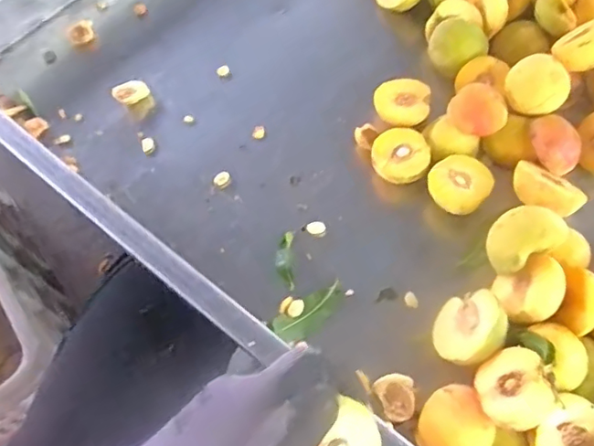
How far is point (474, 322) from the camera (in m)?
0.428
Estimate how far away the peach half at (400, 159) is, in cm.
53.1
